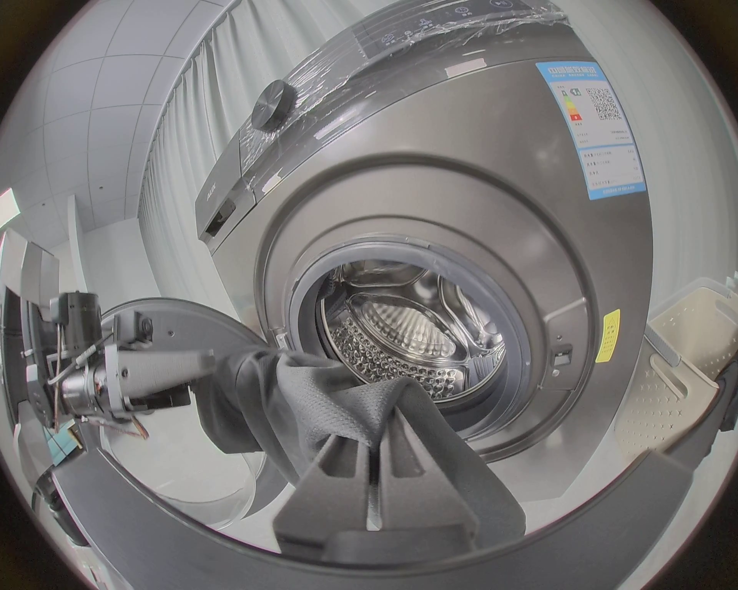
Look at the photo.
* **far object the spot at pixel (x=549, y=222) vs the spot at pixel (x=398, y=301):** the spot at pixel (x=398, y=301)
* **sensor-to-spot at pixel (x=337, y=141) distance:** 6 in
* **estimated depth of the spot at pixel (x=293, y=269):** 10 in
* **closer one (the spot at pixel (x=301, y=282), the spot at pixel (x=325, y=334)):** the spot at pixel (x=301, y=282)
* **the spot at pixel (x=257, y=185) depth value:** 8 in
